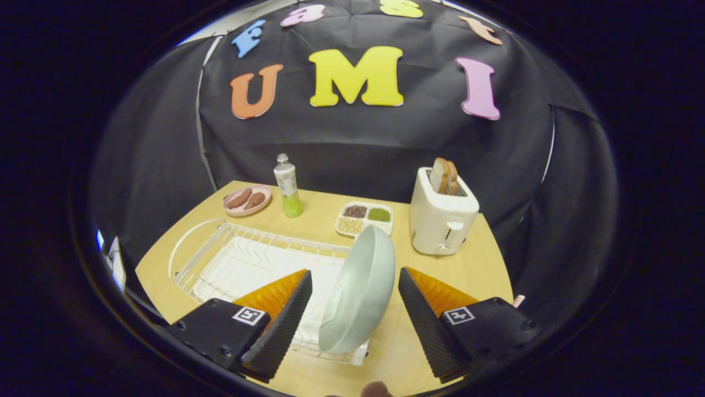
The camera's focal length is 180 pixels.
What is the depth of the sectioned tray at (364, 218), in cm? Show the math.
Physical span ≈ 17.1 cm
Edges: (337, 216), (392, 224)
Span in the image = √((392 - 337)² + (224 - 216)²) = 56 px
Depth = focal length × physical span / span in the image = 180 × 17.1 / 56 = 55.0 cm
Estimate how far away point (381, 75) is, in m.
0.474
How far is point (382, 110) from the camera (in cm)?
56.2
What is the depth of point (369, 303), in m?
0.117
